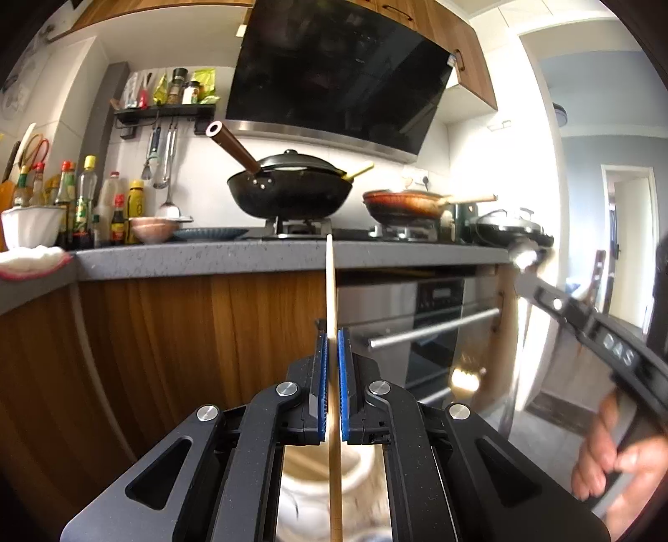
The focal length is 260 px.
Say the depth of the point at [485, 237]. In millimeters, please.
849 mm
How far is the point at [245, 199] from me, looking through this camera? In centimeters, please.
59.9 cm
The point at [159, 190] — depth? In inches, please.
28.6 in
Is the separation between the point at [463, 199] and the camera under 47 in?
Yes
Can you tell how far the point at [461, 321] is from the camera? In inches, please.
23.5 in
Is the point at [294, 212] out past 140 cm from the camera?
No
